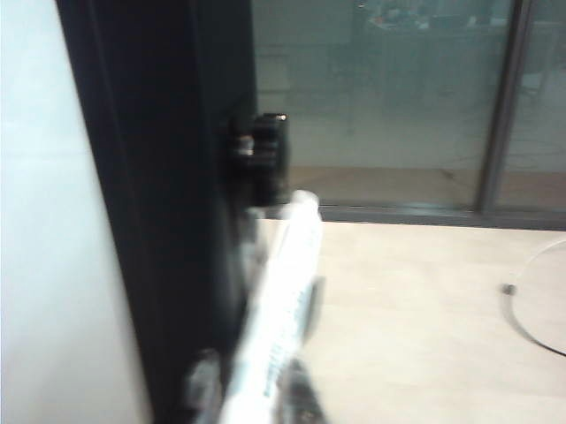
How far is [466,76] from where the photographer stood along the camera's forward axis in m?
1.587

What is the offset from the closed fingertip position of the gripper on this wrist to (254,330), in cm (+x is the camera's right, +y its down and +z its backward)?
(0.0, -0.5, -1.3)

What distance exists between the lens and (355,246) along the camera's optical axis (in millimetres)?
1750

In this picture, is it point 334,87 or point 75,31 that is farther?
point 334,87

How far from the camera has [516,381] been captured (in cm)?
110.1

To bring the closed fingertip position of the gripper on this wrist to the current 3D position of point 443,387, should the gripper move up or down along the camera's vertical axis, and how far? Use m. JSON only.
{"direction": "down", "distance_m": 0.440}

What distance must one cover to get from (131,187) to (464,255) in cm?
175.9

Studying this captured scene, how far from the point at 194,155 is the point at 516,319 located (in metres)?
1.499

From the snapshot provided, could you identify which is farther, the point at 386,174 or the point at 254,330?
the point at 386,174

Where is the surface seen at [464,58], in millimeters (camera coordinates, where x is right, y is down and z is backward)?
(681, -587, -1559)

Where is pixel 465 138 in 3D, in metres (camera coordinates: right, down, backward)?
(0.747, -0.306, -1.700)

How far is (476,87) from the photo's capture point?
63.06 inches

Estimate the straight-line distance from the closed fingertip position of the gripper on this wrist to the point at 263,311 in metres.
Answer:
0.021

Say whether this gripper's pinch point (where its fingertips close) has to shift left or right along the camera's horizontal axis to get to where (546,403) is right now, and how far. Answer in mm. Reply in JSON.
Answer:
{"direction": "right", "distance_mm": 675}

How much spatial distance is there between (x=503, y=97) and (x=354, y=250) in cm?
84.2

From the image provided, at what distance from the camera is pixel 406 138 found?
5.683ft

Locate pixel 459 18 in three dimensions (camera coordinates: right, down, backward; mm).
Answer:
(635, -712, -1498)

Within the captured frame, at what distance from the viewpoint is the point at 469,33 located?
4.973 feet

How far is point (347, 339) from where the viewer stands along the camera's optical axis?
125.7 cm

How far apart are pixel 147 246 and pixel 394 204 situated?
185.3 cm

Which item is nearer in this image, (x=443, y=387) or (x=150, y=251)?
(x=150, y=251)

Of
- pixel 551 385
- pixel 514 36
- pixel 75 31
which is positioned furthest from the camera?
pixel 514 36

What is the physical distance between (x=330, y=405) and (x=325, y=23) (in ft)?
4.386

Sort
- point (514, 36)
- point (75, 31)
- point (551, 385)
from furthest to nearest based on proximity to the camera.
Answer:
point (514, 36) → point (551, 385) → point (75, 31)

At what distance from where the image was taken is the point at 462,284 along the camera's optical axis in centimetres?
149.2

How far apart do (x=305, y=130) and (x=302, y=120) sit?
4.6 cm

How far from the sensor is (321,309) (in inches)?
54.50
